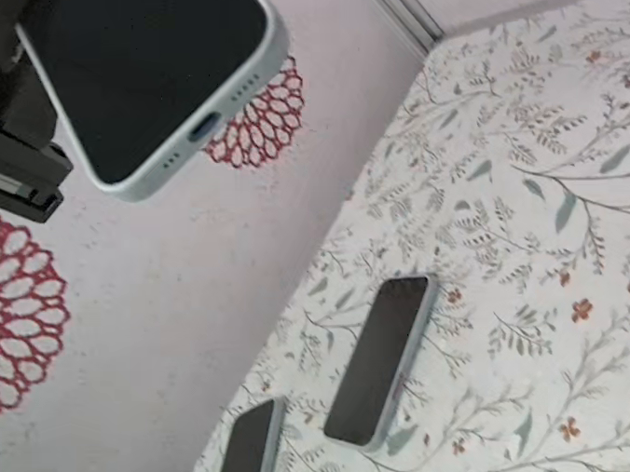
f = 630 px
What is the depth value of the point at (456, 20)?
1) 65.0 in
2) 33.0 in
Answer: 2
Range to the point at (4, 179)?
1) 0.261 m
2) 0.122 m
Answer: 1
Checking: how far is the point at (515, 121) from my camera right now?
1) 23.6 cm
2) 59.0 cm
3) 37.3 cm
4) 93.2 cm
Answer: 2
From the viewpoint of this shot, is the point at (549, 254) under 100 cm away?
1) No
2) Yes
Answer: 2
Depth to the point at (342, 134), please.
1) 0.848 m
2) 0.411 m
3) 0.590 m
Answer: 1
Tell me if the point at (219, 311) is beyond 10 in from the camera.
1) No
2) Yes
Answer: 2
